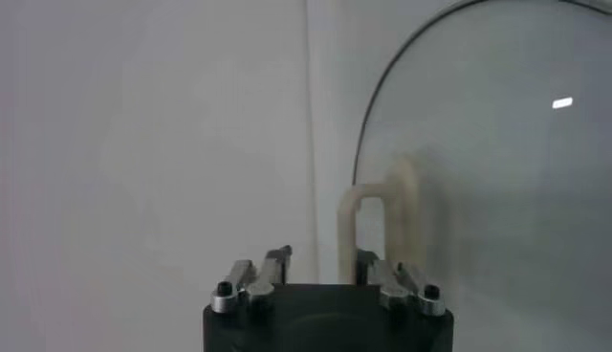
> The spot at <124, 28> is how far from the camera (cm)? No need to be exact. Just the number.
45
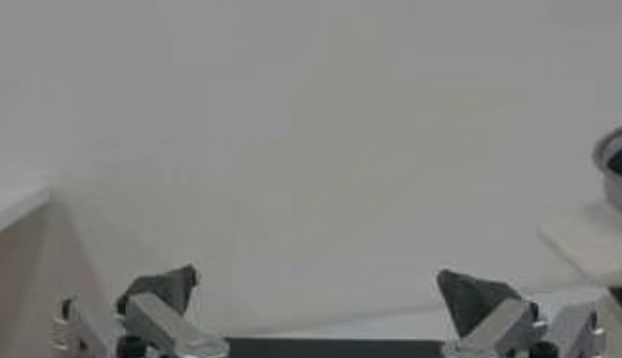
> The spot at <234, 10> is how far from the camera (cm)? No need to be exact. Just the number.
63
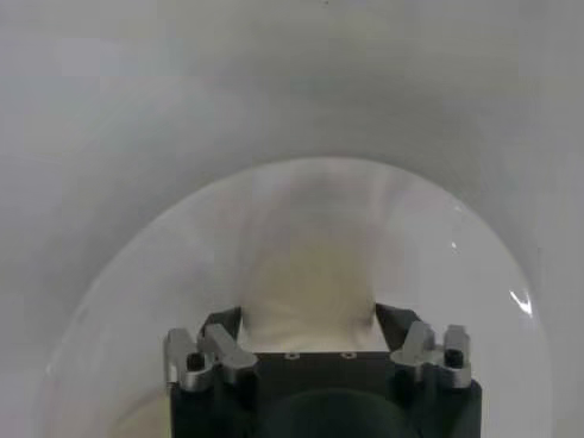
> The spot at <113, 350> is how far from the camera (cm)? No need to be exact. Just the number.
21
